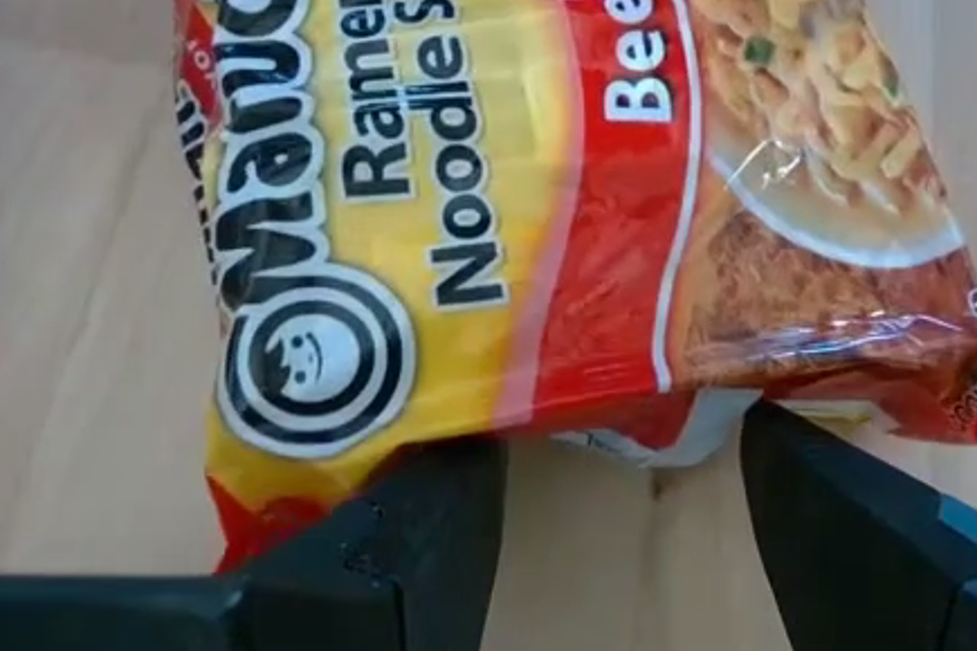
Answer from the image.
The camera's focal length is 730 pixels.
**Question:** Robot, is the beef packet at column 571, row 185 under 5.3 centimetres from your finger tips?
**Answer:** yep

